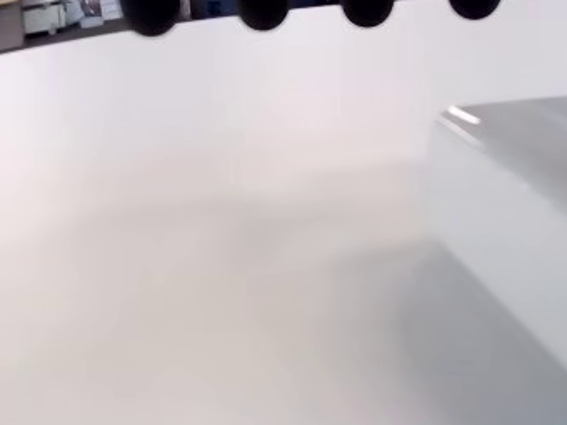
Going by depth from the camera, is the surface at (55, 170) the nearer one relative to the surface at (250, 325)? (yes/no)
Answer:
No.
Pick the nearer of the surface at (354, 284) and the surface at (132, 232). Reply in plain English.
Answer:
It's the surface at (354, 284).
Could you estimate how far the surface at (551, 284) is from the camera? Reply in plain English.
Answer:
Estimated at 3.7 inches.
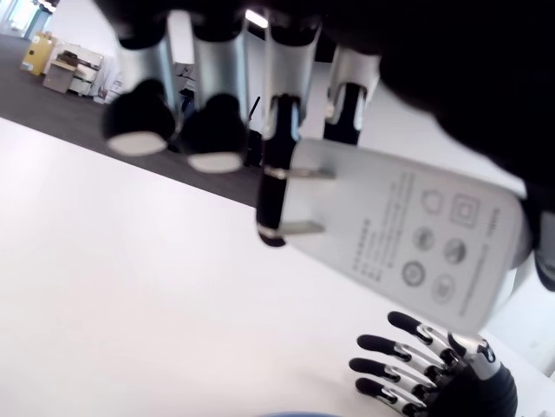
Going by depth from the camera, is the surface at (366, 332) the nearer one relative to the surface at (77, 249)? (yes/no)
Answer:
No.
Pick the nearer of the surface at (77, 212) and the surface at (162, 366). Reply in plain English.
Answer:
It's the surface at (162, 366).
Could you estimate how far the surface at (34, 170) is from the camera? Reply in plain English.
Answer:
Estimated at 13.5 inches.
